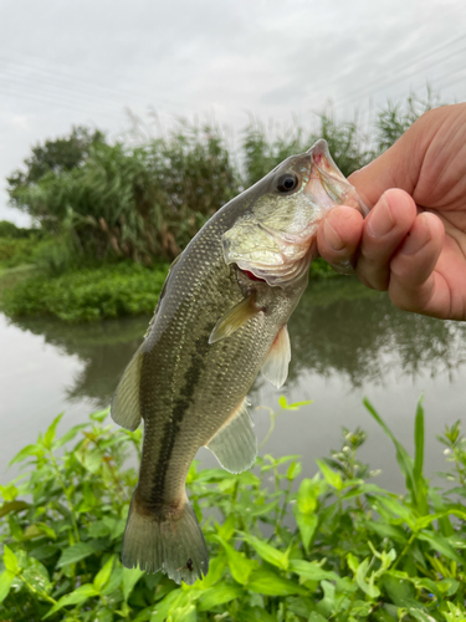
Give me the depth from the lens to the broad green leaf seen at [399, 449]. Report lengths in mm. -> 716
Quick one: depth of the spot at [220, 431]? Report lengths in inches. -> 22.2
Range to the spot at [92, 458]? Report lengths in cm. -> 71.8
